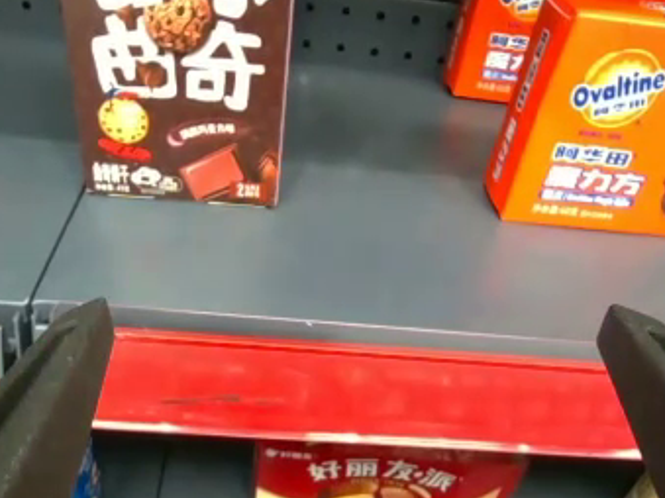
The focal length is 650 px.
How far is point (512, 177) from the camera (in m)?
0.317
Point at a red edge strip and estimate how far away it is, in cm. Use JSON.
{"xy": [197, 383], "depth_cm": 25.3}
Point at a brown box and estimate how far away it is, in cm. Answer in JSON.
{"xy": [175, 49], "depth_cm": 27.0}
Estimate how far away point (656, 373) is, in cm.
10.6
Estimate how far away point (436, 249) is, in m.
0.302
